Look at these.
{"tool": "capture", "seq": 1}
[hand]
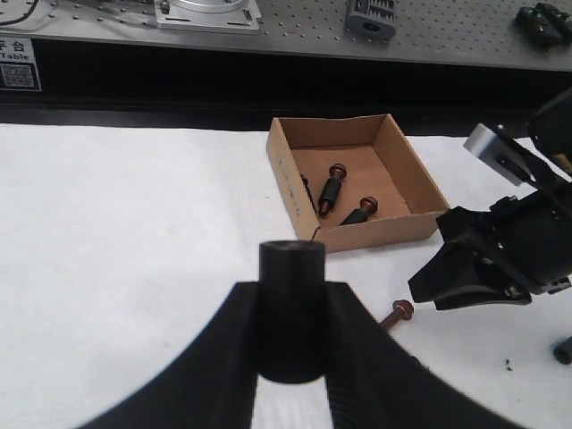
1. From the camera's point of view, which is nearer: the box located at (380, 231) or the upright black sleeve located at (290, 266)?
The upright black sleeve sits closer.
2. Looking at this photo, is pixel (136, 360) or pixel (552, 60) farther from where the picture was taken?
Pixel (552, 60).
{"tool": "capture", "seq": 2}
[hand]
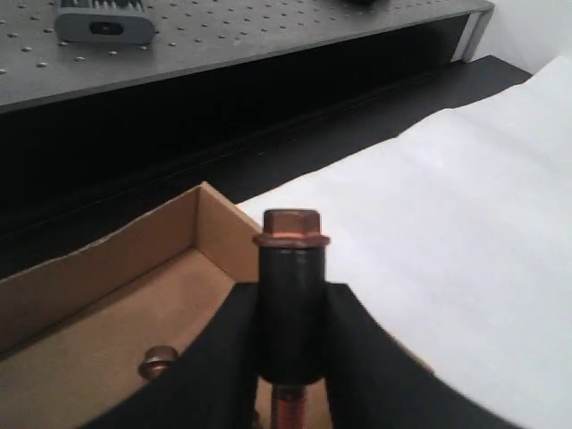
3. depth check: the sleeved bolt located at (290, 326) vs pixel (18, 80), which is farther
My answer is pixel (18, 80).
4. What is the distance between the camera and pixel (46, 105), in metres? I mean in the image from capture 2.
0.271 m, roughly.
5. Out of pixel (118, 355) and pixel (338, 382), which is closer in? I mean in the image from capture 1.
Closer: pixel (338, 382)
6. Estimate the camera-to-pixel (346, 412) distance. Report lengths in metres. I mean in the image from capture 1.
About 0.086 m.
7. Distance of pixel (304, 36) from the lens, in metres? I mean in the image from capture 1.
It's about 0.585 m away.
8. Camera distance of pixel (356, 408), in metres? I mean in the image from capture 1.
About 0.075 m.
